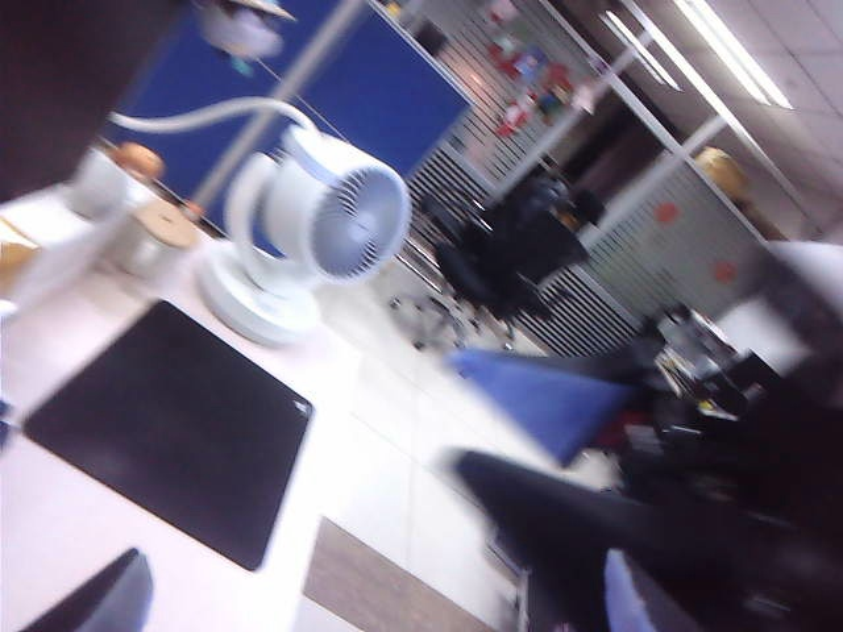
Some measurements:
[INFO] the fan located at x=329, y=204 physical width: 0.215 m
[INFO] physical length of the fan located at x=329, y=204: 0.324 m
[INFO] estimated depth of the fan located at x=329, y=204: 0.838 m
